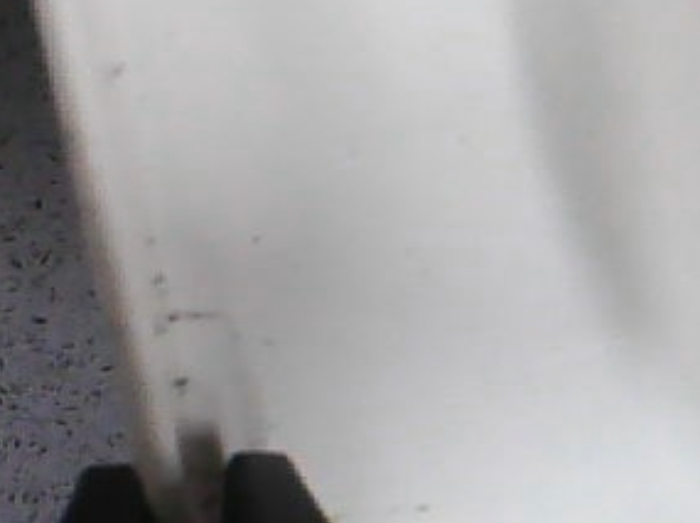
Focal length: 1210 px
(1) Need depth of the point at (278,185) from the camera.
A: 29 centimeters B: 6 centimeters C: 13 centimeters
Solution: C
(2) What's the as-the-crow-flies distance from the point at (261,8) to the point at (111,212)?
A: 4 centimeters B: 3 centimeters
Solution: B
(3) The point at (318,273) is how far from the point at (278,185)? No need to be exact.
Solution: 1 centimeter.
